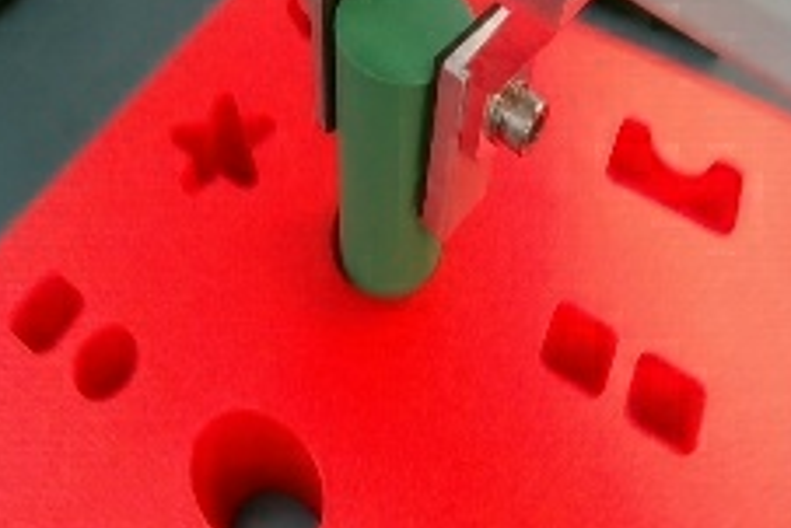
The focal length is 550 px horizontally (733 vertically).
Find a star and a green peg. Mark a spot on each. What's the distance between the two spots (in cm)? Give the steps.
Star: pixel (225, 148), depth ≈ 21.2 cm
Green peg: pixel (379, 159), depth ≈ 13.1 cm
Gap in the image plane ≈ 5.8 cm
Depth gap = 21.2 - 13.1 = 8.1 cm
Total distance = √(gap in the image plane² + depth gap²) = √(5.8² + 8.1²) = 10.0 cm
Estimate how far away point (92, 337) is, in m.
0.160
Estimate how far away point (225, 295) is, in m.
0.165
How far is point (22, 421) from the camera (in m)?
0.148
